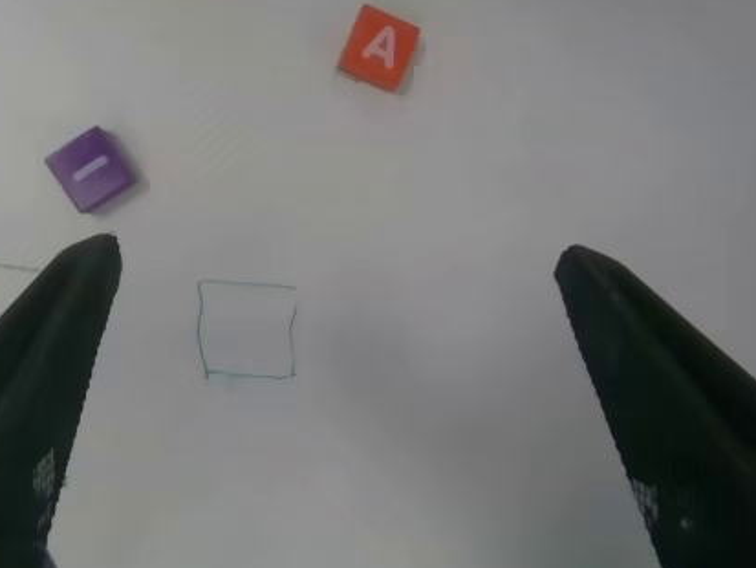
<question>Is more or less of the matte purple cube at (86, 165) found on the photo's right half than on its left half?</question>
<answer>Less</answer>
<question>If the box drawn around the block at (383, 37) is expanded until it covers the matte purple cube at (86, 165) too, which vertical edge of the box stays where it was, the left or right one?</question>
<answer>Right</answer>
